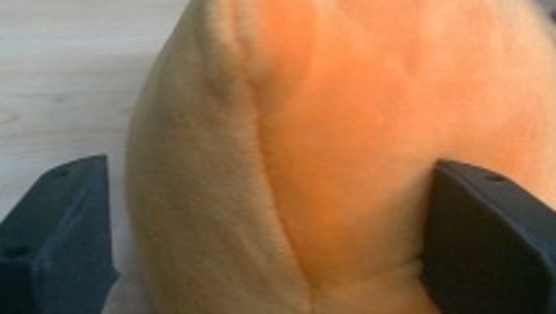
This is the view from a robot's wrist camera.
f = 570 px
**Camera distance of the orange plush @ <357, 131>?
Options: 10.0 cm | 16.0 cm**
10.0 cm

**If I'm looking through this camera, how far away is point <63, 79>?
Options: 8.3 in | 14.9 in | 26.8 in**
8.3 in

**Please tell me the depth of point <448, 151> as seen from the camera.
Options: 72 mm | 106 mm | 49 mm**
106 mm

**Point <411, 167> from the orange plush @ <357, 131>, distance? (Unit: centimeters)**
1.2 cm

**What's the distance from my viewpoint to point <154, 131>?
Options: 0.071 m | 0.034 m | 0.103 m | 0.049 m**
0.103 m

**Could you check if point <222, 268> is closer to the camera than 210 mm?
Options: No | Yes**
Yes

